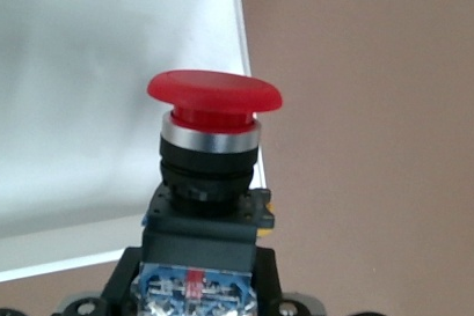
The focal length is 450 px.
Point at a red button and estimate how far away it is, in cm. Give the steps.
Pixel: (213, 102)
Opposite edges: (150, 94), (274, 109)
Size in pixels = √((274 - 150)² + (109 - 94)²) = 125 px
Physical size ≈ 3.6 cm
Depth = focal length × physical size / size in pixels = 450 × 3.6 / 125 = 13.0 cm
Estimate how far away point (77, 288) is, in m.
0.42
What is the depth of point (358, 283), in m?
0.46
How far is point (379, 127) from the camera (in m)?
0.45
